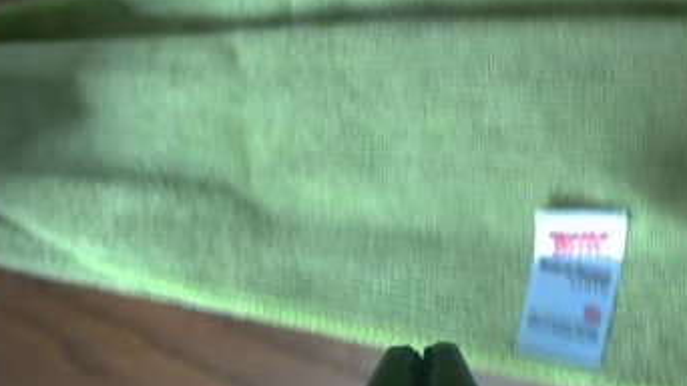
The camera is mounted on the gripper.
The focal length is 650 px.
Query: What's the grasp width for the tag located at (581, 236)?
Result: approx. 20 mm
Query: Figure out the length of the tag located at (581, 236).
Result: approx. 35 mm
Query: Find the distance between the fabric located at (274, 149) and the camera.
Result: approx. 195 mm
